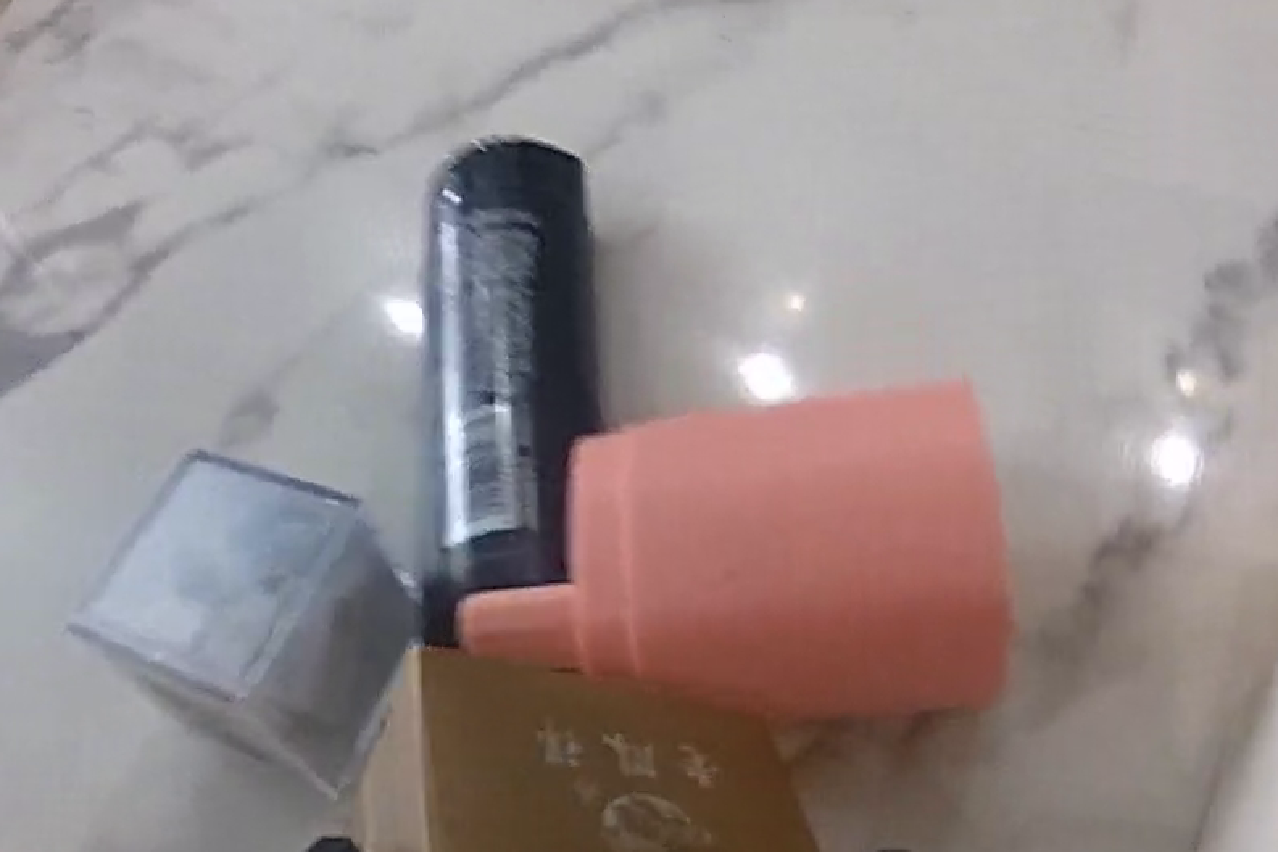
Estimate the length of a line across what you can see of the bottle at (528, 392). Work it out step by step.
Actual span ~ 3.8 cm
Edges: (421, 390), (600, 394)
Span in pixels = sqrt((600 - 421)**2 + (394 - 390)**2) = 179 px
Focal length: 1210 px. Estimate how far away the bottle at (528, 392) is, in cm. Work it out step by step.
Depth = focal length * actual span / span in pixels = 1210 * 3.8 / 179 = 25.7 cm
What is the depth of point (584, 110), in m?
0.330
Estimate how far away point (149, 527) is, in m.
0.224
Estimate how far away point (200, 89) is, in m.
0.383
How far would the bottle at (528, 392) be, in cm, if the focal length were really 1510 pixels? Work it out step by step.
Depth = focal length * actual span / span in pixels = 1510 * 3.8 / 179 = 32.1 cm
